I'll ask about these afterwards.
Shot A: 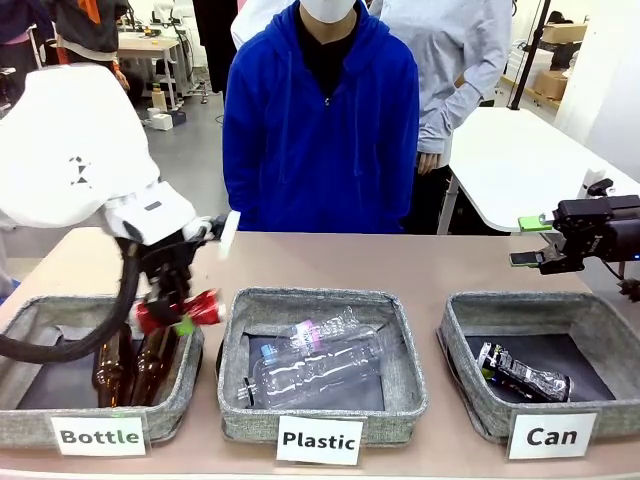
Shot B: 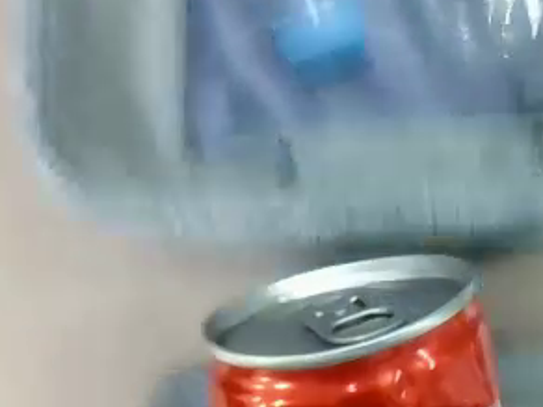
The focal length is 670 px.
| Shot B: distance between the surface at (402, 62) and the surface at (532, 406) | 13.4 cm |
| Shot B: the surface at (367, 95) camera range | 25.1 cm |
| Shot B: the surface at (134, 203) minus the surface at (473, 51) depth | -8.7 cm |
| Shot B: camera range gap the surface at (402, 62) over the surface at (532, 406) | 4.5 cm |
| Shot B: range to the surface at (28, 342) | 28.7 cm |
